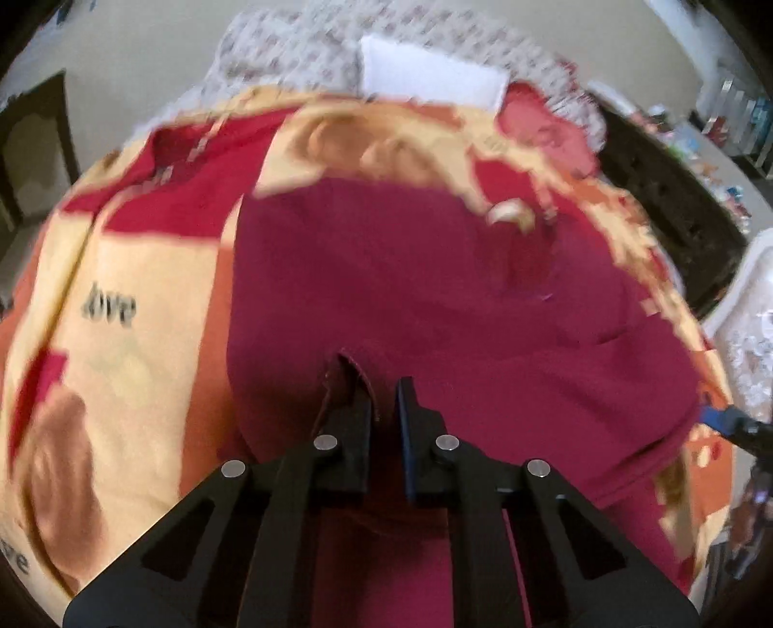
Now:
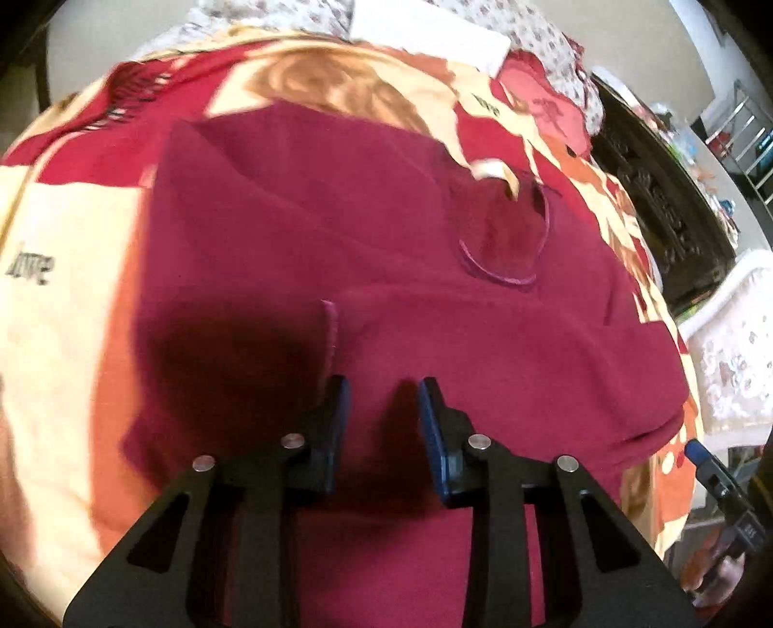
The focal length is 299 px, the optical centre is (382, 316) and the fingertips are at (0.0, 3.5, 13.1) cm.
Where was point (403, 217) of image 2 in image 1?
[443, 263]
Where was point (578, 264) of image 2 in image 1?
[591, 279]
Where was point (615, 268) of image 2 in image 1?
[626, 279]
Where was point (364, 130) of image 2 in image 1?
[402, 192]
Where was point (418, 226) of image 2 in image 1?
[454, 269]
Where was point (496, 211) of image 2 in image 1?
[518, 246]
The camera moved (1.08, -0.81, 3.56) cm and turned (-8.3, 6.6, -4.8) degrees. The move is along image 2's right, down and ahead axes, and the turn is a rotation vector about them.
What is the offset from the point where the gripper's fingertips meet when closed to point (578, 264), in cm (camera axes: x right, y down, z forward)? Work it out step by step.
In image 1: (591, 279)
Lens distortion: too large to triangulate
Depth by eye ≈ 19.6 cm
Right of the camera ≈ 15.4 cm
Down from the camera ≈ -4.1 cm
Offset = (right, down, depth) − fingertips = (15.4, -4.1, 19.6) − (0.0, 3.5, 13.1) = (15.4, -7.6, 6.5) cm
Would closing now pinch that exact spot? no
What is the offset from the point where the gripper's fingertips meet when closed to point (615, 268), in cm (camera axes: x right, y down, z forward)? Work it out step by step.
In image 1: (626, 279)
Lens distortion: too large to triangulate
Depth by eye ≈ 21.0 cm
Right of the camera ≈ 21.4 cm
Down from the camera ≈ -4.4 cm
Offset = (right, down, depth) − fingertips = (21.4, -4.4, 21.0) − (0.0, 3.5, 13.1) = (21.4, -7.9, 7.9) cm
Would closing now pinch that exact spot? no
